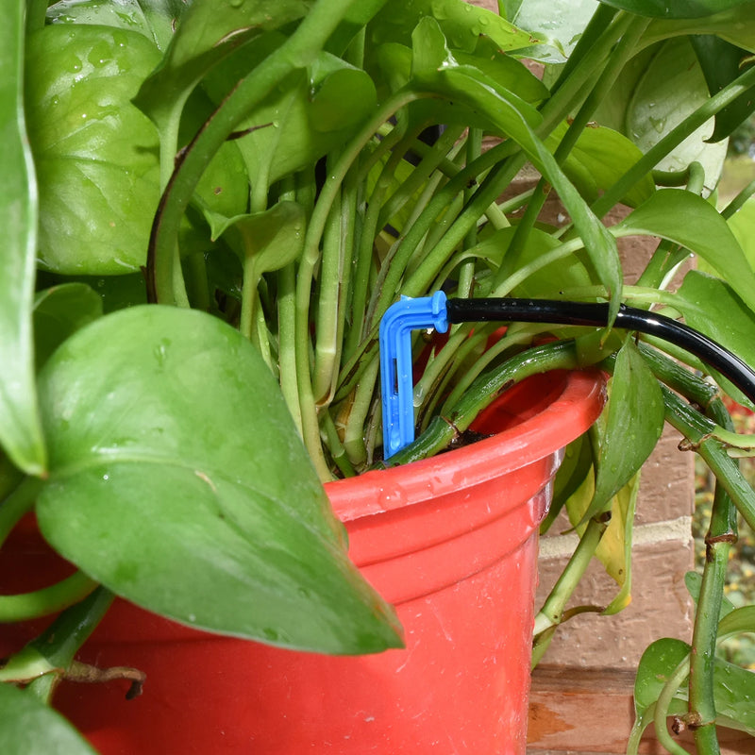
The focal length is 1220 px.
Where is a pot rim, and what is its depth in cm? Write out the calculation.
Position in the image: (476, 454)
Edge pixels: (336, 514), (604, 399)
Span in the image = sqrt((604 - 336)^2 + (514 - 399)^2) = 292 px
Actual span ≈ 8.3 cm
Distance from the camera = focal length * actual span / span in the image = 1220 * 8.3 / 292 = 34.7 cm
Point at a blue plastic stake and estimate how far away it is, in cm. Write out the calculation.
Position in the image: (401, 362)
Edge pixels: (386, 457), (418, 298)
Span in the image = sqrt((418 - 386)^2 + (457 - 298)^2) = 162 px
Actual span ≈ 5.3 cm
Distance from the camera = focal length * actual span / span in the image = 1220 * 5.3 / 162 = 39.9 cm
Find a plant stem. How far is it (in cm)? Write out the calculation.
Position in the image: (486, 395)
Edge pixels: (390, 465), (569, 341)
Span in the image = sqrt((569 - 390)^2 + (465 - 341)^2) = 218 px
Actual span ≈ 7.3 cm
Distance from the camera = focal length * actual span / span in the image = 1220 * 7.3 / 218 = 40.9 cm
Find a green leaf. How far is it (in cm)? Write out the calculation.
Position in the image: (195, 487)
Edge pixels: (68, 340), (343, 651)
Span in the image = sqrt((343 - 68)^2 + (651 - 340)^2) = 415 px
Actual span ≈ 9.2 cm
Distance from the camera = focal length * actual span / span in the image = 1220 * 9.2 / 415 = 27.0 cm
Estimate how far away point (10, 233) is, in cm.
23.6
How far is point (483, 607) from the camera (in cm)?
38.7
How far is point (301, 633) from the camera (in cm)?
25.0
